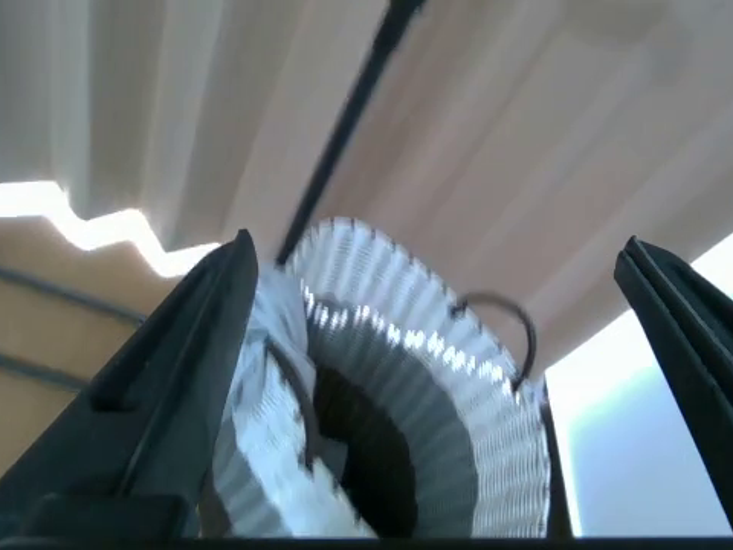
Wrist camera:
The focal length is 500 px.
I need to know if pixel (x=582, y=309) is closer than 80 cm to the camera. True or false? False
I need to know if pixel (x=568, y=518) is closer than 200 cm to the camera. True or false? True
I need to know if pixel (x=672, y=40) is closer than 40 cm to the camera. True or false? False
